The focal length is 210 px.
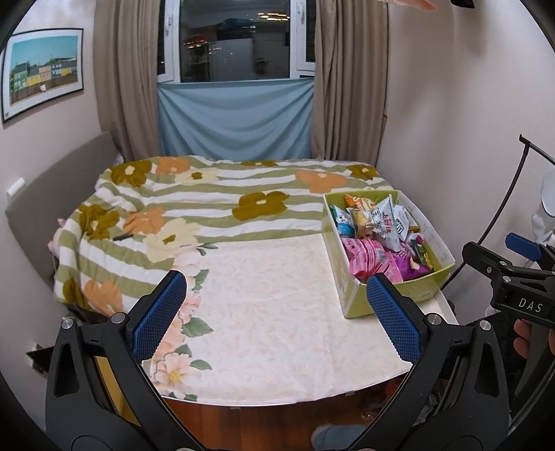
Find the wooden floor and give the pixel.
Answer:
(264, 427)

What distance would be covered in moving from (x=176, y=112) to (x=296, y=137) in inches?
38.50

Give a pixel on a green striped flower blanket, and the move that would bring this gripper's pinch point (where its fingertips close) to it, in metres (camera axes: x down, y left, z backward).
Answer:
(208, 205), offset (-0.074, 0.365, -0.954)

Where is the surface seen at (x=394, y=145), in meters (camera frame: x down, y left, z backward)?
(-0.489, -0.852, -1.347)

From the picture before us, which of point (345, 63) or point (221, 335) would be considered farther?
point (345, 63)

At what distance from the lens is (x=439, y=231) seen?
3.079ft

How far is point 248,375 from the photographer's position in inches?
11.28

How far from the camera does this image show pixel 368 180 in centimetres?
131.0

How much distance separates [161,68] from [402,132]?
1.816 meters

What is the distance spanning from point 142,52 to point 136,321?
5.503 feet

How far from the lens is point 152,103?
3.961 feet

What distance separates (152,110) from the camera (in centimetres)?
122.8

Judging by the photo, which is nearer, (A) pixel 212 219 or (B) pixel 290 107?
(A) pixel 212 219

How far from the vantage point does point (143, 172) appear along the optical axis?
44.99 inches

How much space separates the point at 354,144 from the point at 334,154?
0.687ft

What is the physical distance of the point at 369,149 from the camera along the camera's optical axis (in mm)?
1594

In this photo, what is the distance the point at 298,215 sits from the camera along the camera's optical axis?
3.368 feet

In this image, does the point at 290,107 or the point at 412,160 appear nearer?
the point at 412,160

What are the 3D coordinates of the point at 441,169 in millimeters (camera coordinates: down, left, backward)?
(-236, -888, -901)
